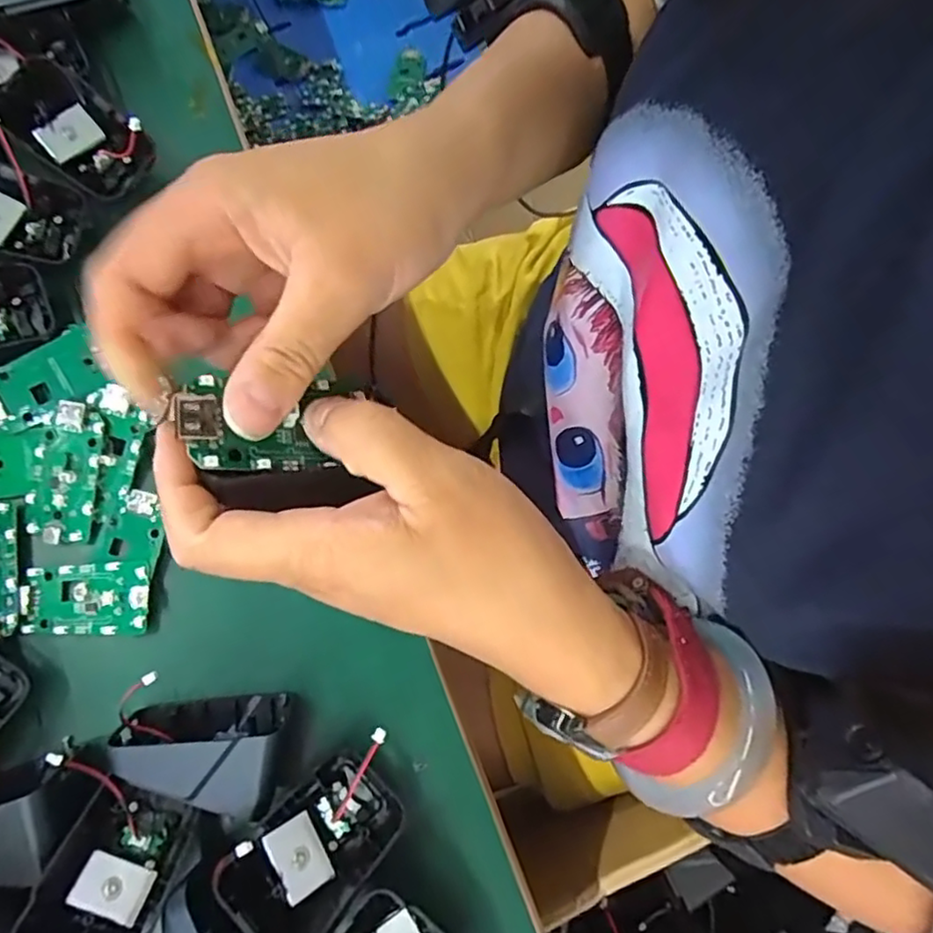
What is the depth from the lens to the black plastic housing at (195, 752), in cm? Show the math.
Edges: (105, 754), (278, 754)
Real span across the line of sight ≈ 7.1 cm
Apparent span = 278 - 105 = 173 px
Focal length ≈ 640 px
Distance from the camera = focal length · real span / apparent span = 640 · 7.1 / 173 = 26.3 cm
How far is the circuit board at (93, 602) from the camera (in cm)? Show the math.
Edges: (20, 598), (150, 598)
Real span across the line of sight ≈ 5.9 cm
Apparent span = 150 - 20 = 130 px
Distance from the camera = focal length · real span / apparent span = 640 · 5.9 / 130 = 29.0 cm
